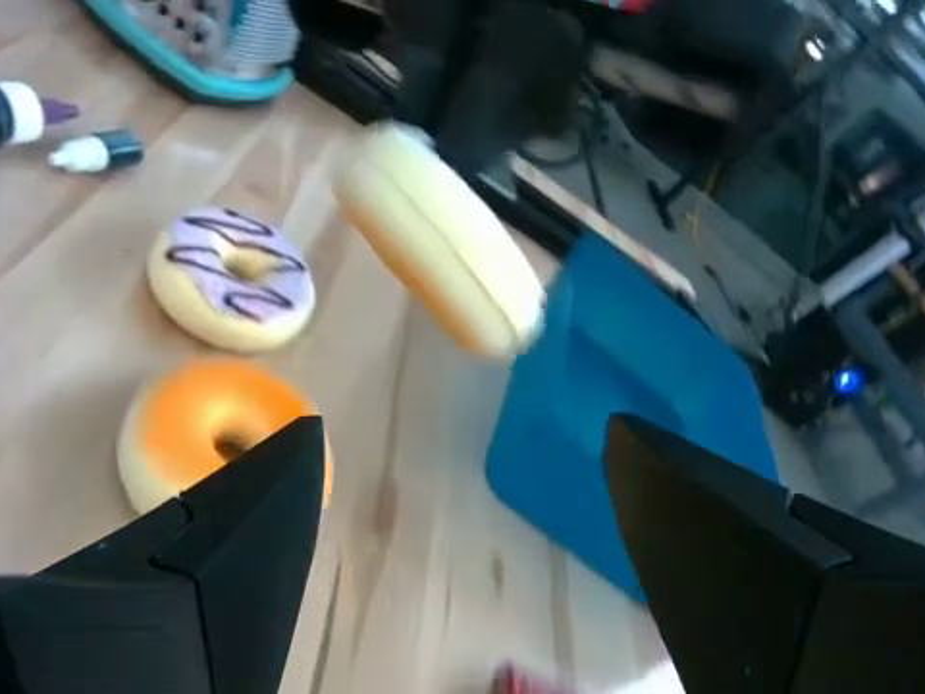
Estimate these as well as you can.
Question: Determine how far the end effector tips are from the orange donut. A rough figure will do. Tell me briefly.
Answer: 16 centimeters.

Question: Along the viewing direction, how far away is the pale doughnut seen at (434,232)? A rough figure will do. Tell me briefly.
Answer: Looks like 17 centimeters.

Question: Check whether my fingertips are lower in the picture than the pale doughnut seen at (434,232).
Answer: Yes.

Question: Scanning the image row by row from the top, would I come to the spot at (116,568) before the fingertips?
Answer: No.

